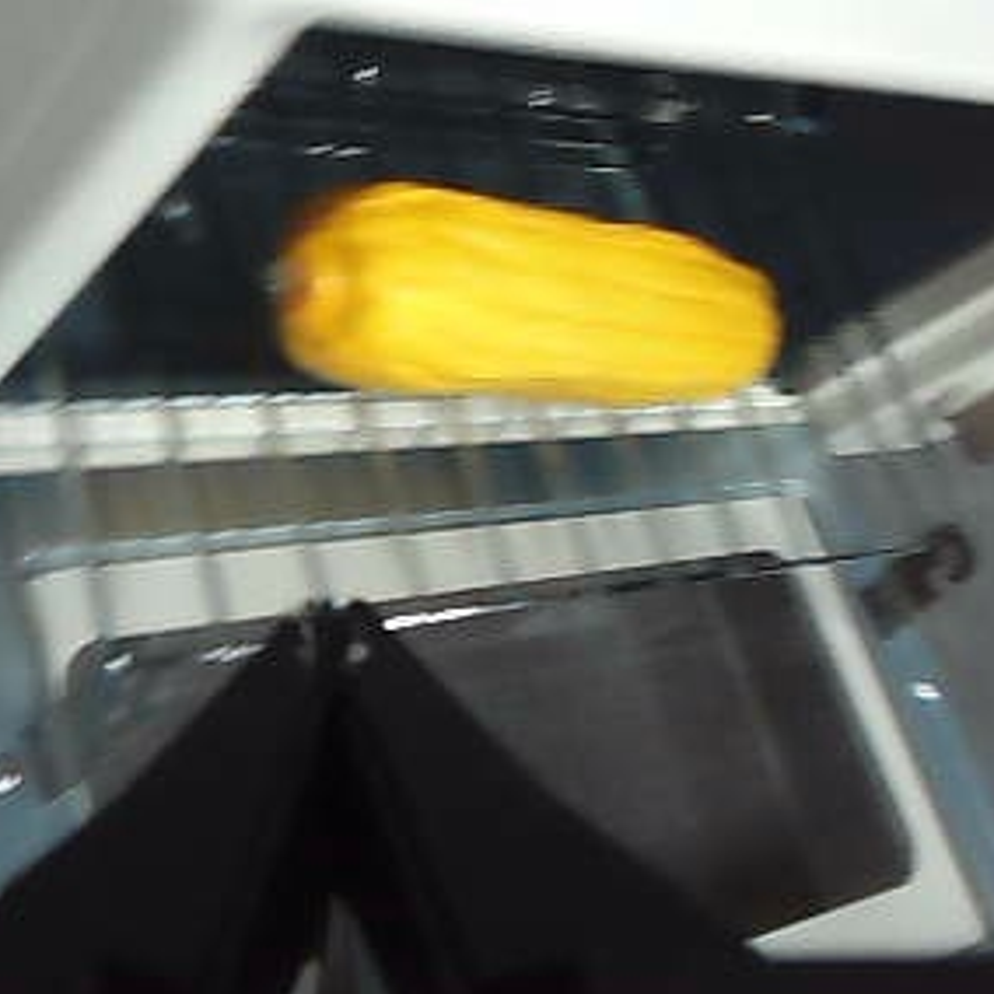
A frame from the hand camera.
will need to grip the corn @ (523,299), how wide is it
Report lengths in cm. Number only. 3.6
